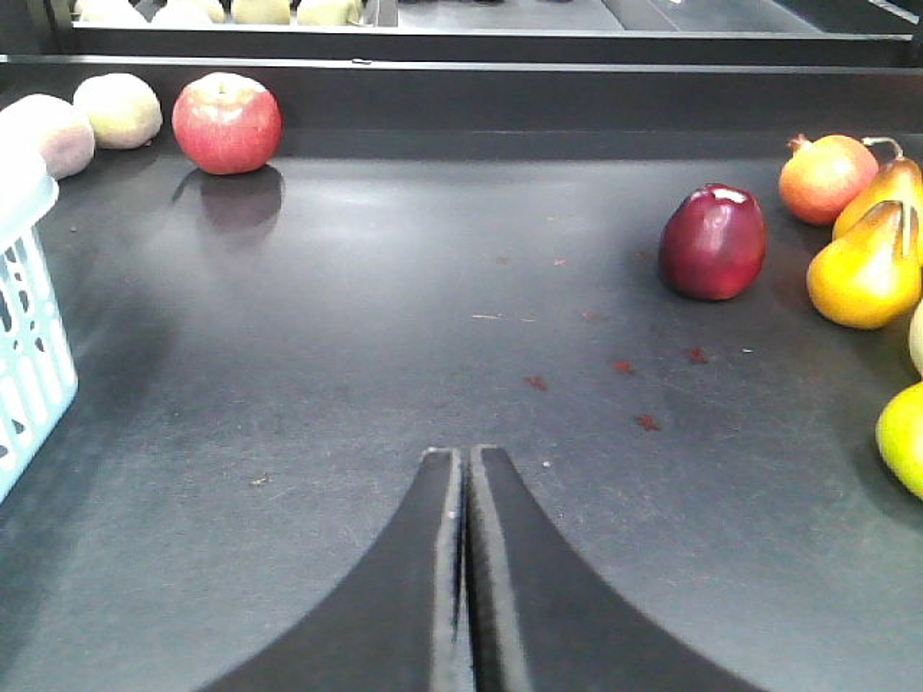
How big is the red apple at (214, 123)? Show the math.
Real size ≈ 10.1 cm
Edge pixels: (172, 123), (281, 123)
Size in the image = 281 − 172 = 109 px
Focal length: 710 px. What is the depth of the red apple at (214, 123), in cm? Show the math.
Depth = focal length × real size / size in the image = 710 × 10.1 / 109 = 65.8 cm
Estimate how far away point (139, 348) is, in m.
0.496
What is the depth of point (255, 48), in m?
0.869
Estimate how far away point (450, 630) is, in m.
0.071
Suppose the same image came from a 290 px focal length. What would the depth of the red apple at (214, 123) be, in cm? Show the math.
Depth = focal length × real size / size in the image = 290 × 10.1 / 109 = 26.9 cm
